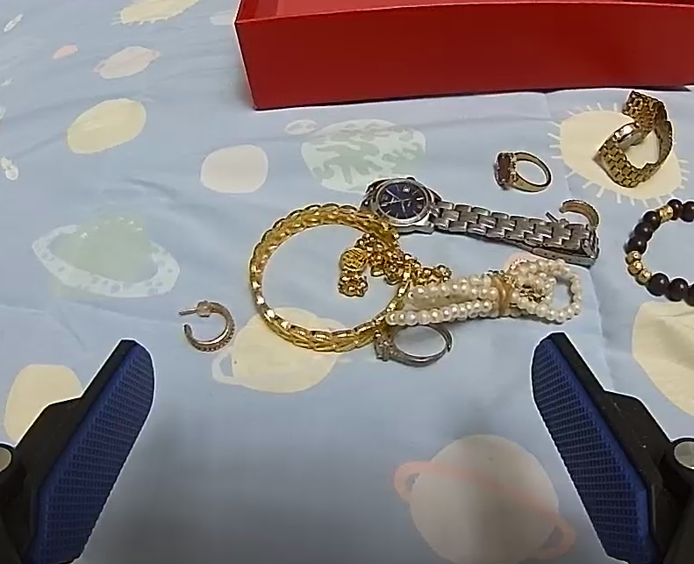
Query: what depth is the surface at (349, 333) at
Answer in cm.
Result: approx. 18.0 centimetres
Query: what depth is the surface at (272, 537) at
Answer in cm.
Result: approx. 14.3 centimetres
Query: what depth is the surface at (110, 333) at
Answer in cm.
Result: approx. 18.5 centimetres
